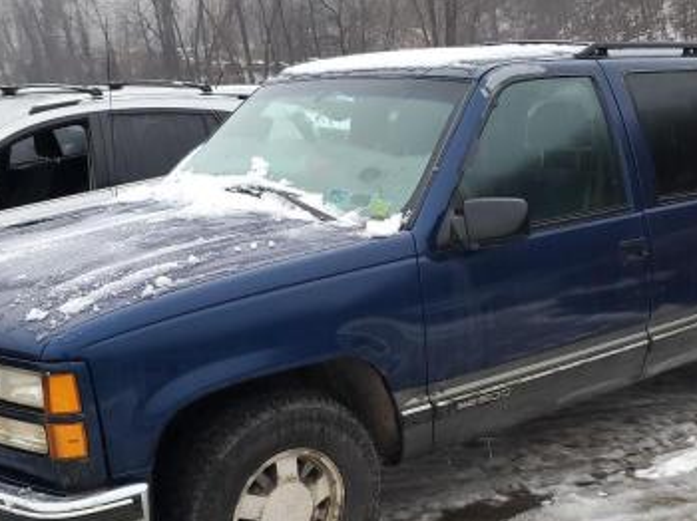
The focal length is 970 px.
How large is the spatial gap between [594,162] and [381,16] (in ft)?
159

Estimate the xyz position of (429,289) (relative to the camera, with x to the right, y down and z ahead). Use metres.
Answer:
(0.30, 0.11, 3.57)

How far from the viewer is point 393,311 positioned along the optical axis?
348cm

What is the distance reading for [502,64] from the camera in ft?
13.4

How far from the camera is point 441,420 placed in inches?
146

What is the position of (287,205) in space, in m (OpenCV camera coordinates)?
(-0.24, -0.22, 3.94)

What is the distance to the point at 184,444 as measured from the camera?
3180 mm

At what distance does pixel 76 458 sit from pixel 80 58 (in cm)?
7985

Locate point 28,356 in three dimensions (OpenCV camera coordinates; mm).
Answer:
(-926, 283, 2866)

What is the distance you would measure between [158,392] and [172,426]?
283 mm

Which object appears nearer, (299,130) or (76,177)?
(299,130)

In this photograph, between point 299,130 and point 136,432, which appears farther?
point 299,130

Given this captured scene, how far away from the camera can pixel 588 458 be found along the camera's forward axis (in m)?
4.70

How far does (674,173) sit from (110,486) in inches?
116

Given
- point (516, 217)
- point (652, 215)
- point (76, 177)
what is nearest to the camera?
point (516, 217)

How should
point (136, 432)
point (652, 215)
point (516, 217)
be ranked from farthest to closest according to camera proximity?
1. point (652, 215)
2. point (516, 217)
3. point (136, 432)

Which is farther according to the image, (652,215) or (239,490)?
(652,215)

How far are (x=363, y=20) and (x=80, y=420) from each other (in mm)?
48369

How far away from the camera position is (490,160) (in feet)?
12.7

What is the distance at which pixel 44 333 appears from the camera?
114 inches

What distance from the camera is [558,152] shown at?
412 cm

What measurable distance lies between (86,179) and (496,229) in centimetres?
345

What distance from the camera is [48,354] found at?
2832mm
